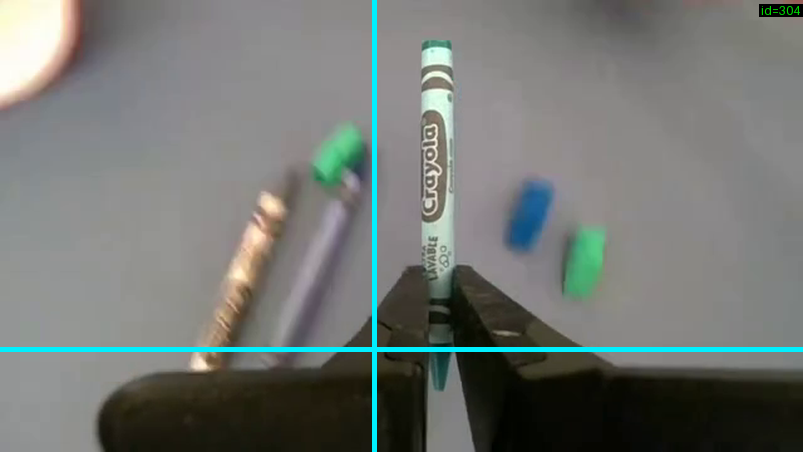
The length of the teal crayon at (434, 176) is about 90 mm.
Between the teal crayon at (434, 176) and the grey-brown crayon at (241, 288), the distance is 81 mm.
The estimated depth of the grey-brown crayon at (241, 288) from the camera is 141 mm.
